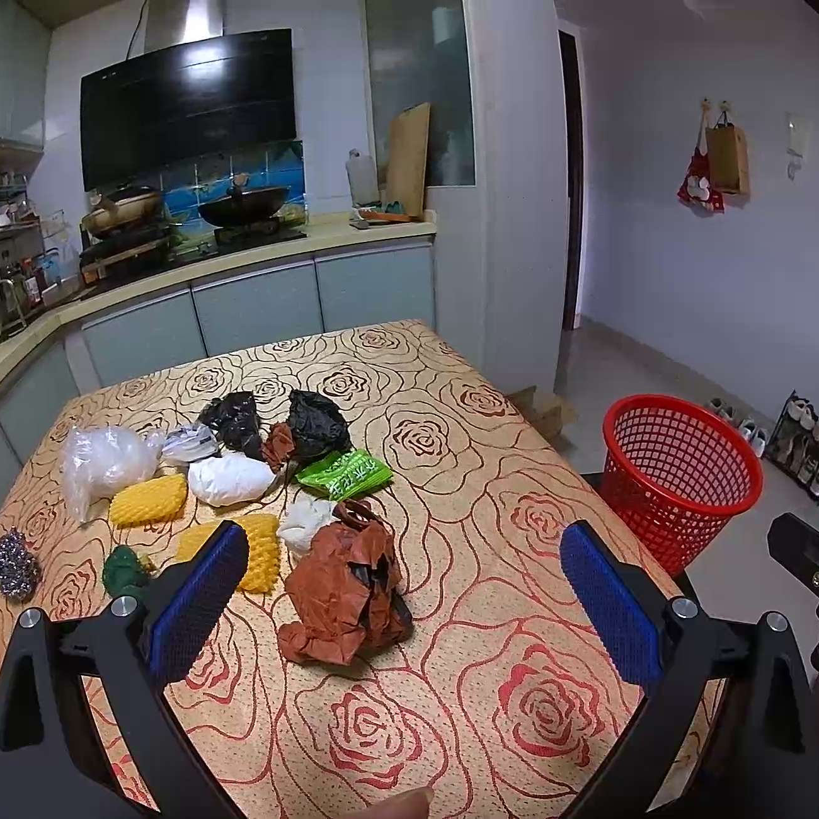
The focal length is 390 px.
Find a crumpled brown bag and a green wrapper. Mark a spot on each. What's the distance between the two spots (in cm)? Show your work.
Crumpled brown bag: at (343, 593), depth ≈ 17.4 cm
Green wrapper: at (343, 474), depth ≈ 29.3 cm
Offset across the image ≈ 4.5 cm
Depth offset = 29.3 - 17.4 = 11.9 cm
Straight-line distance = √(offset across the image² + depth offset²) = √(4.5² + 11.9²) = 12.7 cm
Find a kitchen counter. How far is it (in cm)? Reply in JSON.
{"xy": [251, 256], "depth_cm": 94.1}
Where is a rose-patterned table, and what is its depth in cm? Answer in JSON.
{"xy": [465, 681], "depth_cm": 17.8}
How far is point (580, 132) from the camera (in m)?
1.66
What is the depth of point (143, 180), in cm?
103.9
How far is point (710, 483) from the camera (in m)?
0.37
